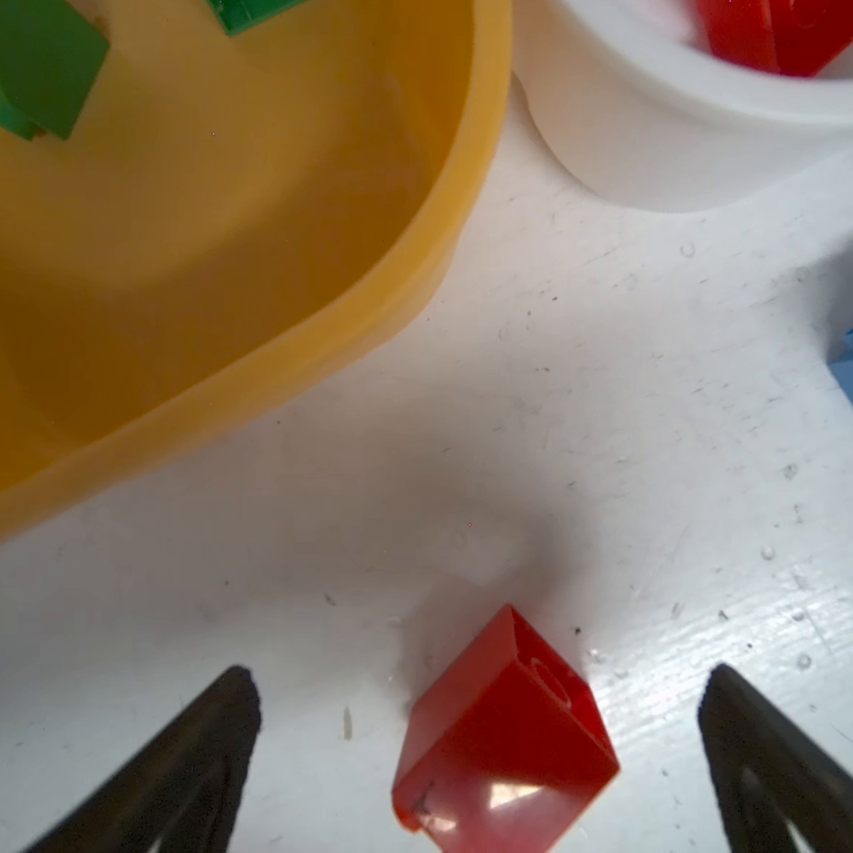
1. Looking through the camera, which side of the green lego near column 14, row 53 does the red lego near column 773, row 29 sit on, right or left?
right
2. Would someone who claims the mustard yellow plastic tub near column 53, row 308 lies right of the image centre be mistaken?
yes
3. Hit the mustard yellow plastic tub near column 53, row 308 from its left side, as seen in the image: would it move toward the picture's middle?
yes
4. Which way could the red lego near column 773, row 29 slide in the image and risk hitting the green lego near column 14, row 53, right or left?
left
